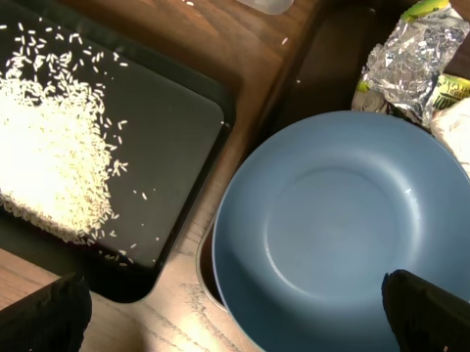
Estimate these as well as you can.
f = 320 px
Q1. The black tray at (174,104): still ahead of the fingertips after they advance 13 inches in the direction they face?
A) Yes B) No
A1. B

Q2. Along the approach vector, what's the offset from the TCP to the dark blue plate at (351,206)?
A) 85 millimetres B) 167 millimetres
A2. B

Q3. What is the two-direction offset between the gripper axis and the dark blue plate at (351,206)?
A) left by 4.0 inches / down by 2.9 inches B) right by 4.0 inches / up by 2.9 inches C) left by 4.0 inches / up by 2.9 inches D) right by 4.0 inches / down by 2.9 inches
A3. D

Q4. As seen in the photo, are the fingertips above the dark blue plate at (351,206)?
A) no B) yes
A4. A

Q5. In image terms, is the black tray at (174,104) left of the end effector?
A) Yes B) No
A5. A

